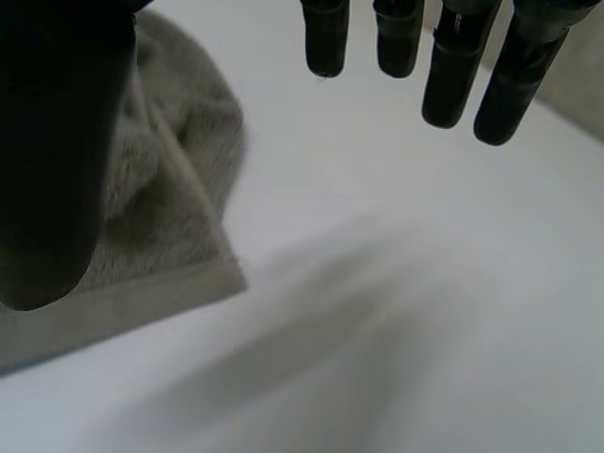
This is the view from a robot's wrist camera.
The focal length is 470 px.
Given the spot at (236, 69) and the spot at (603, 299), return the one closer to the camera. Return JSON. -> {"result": "spot at (603, 299)"}
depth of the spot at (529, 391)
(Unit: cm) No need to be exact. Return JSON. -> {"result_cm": 25}
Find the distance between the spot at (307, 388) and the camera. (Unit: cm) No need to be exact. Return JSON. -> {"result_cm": 21}
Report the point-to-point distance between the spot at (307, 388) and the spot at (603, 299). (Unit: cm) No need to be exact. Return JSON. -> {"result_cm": 25}
